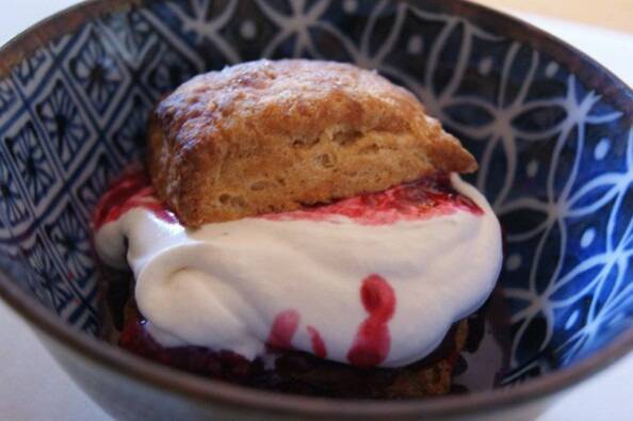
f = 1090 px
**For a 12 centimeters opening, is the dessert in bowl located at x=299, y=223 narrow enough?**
Yes.

